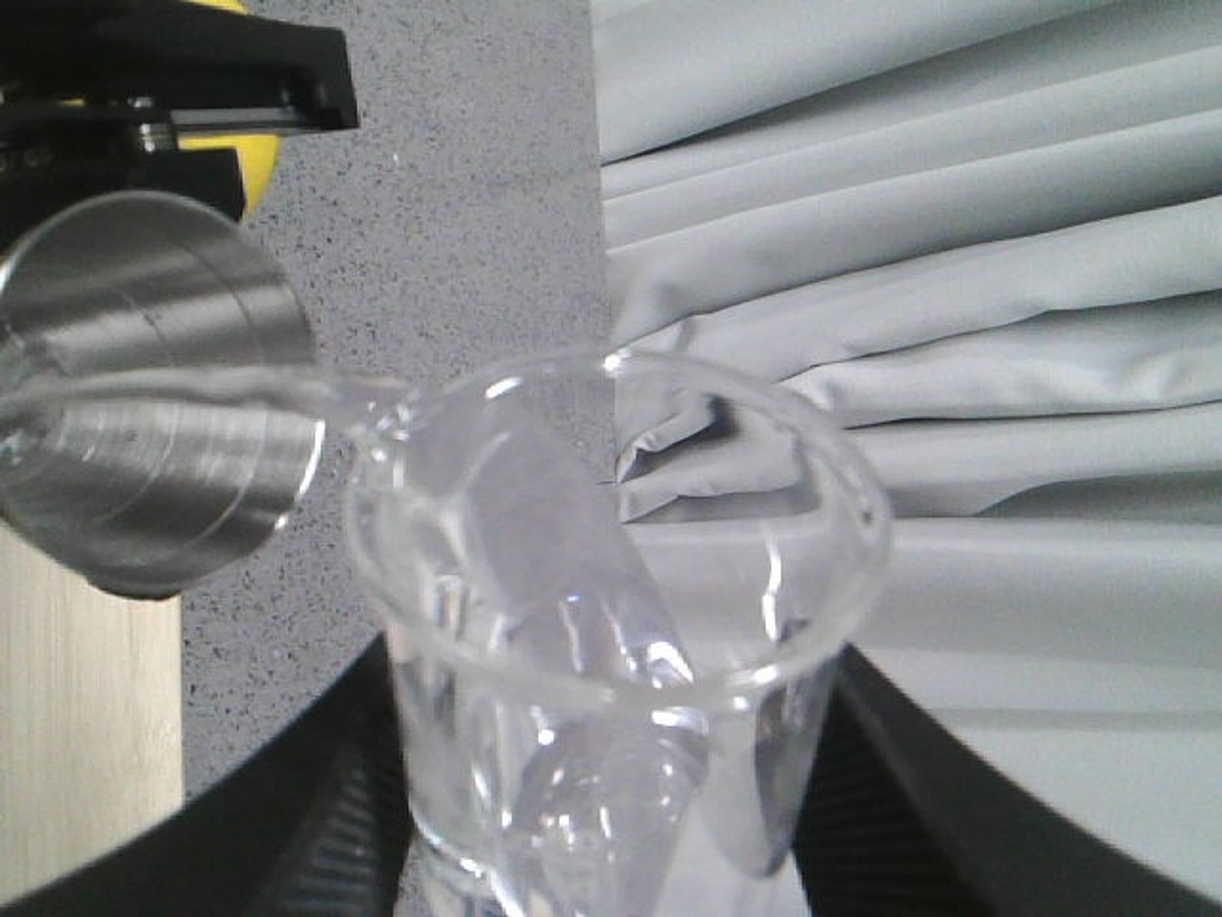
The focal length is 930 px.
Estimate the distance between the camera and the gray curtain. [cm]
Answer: 49.3 centimetres
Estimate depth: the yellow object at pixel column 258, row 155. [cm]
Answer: 25.1 centimetres
